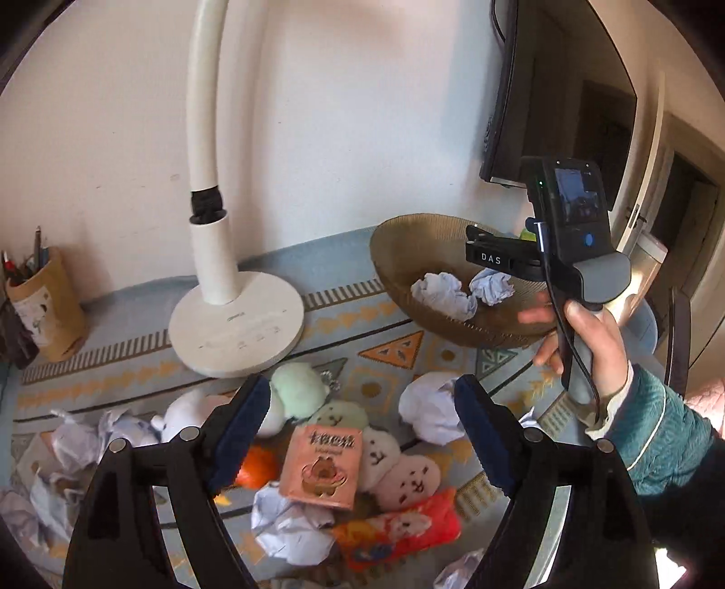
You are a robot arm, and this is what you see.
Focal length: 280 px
(1) Estimate the distance from the camera to pixel x=396, y=91. Reply in plain English.
Solution: Maybe 29.9 cm.
(2) depth of the bowl
Reply in plain English.
Solution: Somewhere near 39.9 cm.
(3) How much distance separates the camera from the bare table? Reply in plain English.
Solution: I can't see the bare table here.
(4) What's the length of the vector from pixel x=466, y=454 to pixel x=519, y=269? Reply in plain English.
Solution: They're about 16.6 cm apart.
(5) Point to a pink packet.
Solution: x=322, y=471
